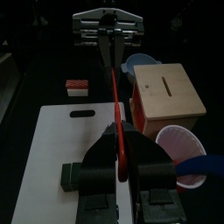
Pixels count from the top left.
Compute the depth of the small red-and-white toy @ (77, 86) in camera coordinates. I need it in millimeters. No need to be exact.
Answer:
446 mm
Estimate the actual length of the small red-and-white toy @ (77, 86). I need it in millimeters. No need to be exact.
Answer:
72 mm
